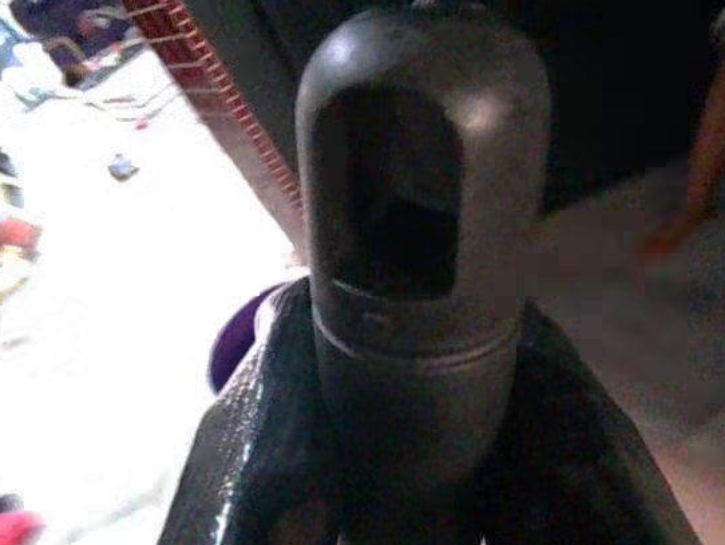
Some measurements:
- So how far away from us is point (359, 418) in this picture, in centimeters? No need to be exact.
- About 6 cm.
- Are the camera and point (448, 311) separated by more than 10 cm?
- No.
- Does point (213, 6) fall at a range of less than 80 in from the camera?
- Yes.
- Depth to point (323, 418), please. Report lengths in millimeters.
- About 64 mm.
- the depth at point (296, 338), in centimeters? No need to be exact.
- About 7 cm.
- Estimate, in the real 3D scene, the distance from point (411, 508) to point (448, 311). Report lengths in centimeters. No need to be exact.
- About 3 cm.
